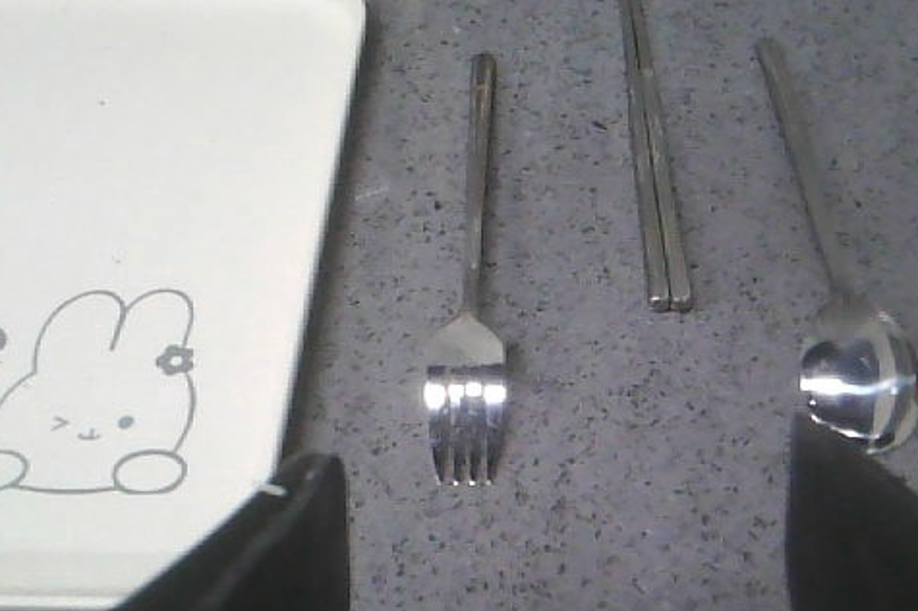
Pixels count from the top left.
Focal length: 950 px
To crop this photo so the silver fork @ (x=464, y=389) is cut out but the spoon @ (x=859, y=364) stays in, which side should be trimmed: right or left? Left.
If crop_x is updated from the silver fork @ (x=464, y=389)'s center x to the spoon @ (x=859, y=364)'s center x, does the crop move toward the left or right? Right.
